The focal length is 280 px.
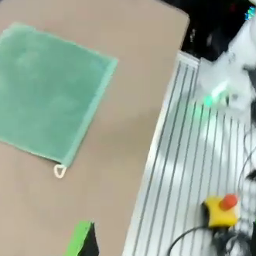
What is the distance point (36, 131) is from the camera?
0.578 m

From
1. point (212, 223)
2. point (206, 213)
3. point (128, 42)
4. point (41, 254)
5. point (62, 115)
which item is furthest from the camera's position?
point (128, 42)

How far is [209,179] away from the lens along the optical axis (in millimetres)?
796

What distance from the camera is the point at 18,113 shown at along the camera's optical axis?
58.6 cm

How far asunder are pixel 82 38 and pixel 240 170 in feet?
2.081

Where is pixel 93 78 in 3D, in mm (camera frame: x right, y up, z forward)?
(-89, 124, 695)

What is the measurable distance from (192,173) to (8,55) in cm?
60.2

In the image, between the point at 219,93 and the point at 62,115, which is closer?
the point at 62,115

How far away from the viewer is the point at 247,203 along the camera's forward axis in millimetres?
785

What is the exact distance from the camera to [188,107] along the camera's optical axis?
0.927 metres

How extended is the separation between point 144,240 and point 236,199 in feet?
0.842

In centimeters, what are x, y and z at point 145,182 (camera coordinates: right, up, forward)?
(4.6, -14.4, 73.6)

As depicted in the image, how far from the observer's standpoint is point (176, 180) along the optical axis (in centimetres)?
76.4

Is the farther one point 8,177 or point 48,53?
point 48,53

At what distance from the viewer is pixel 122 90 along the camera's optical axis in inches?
27.61

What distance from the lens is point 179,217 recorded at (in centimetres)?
70.7

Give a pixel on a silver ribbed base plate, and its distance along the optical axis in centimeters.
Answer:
[182,159], 80.6 centimeters

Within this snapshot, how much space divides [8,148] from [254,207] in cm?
71.4
